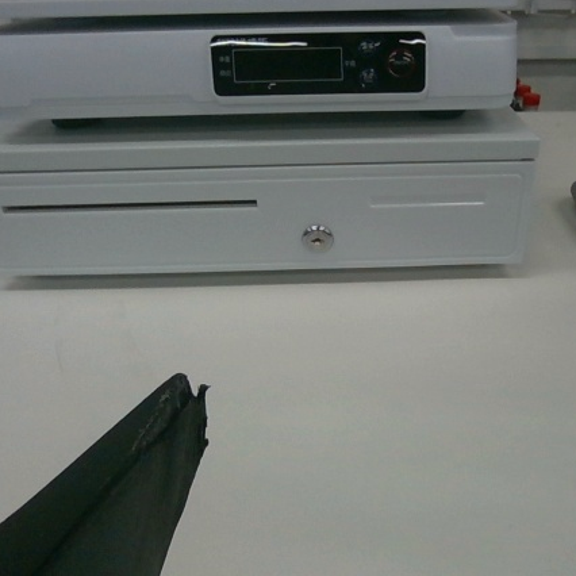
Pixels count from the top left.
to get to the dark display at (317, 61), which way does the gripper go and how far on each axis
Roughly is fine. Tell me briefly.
About 3cm to the left, 0cm up and 28cm forward.
